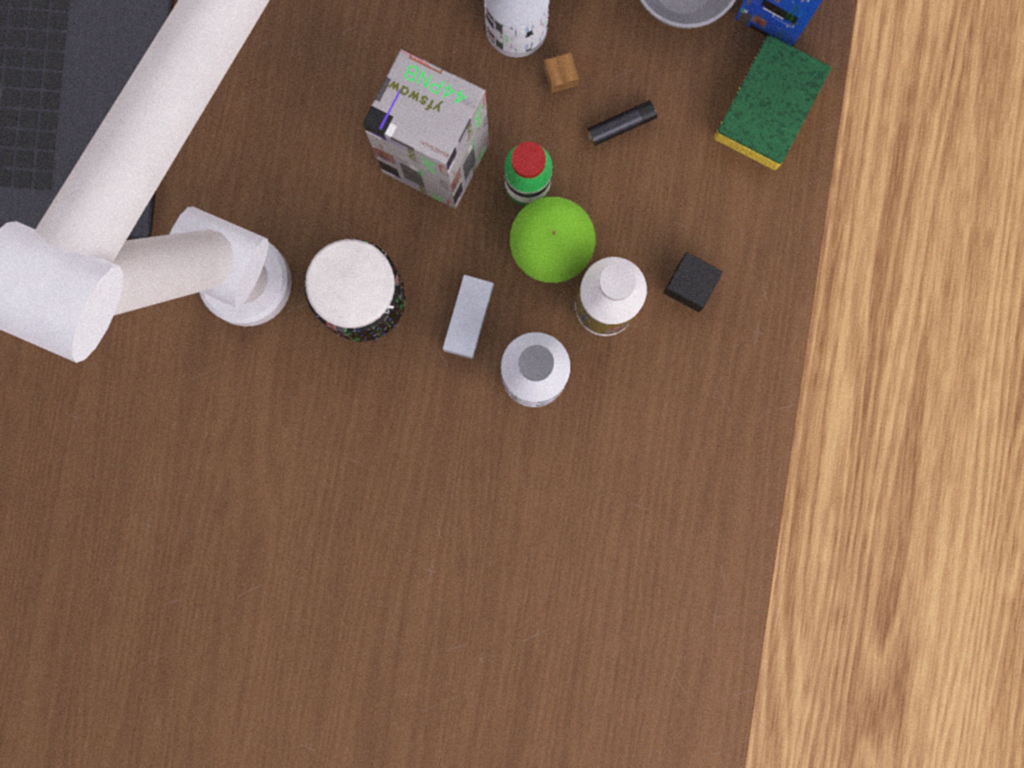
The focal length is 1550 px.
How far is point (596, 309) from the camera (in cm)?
131.5
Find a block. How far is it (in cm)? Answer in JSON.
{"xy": [561, 72], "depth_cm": 143.6}
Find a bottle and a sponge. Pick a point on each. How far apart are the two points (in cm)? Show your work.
Bottle: pixel (610, 296), depth ≈ 127.1 cm
Sponge: pixel (772, 102), depth ≈ 142.7 cm
Difference in the image plane ≈ 24.6 cm
Depth difference = 142.7 - 127.1 = 15.6 cm
Straight-line distance = √(difference in the image plane² + depth difference²) = √(24.6² + 15.6²) = 29.1 cm
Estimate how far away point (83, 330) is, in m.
0.914
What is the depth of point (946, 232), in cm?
240.6
